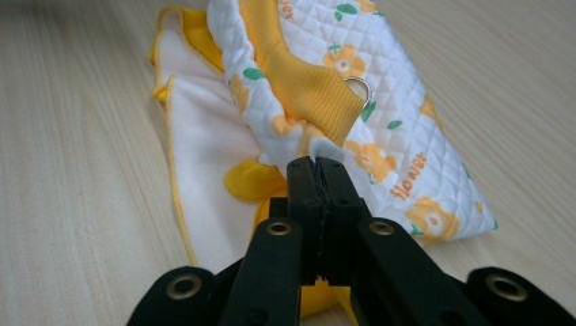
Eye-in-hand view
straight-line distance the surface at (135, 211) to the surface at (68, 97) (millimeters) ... 94
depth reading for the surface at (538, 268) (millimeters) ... 170
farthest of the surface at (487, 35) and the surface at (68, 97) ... surface at (487, 35)
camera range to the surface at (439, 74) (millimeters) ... 240
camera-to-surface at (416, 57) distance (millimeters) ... 246
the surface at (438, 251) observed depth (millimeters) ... 167
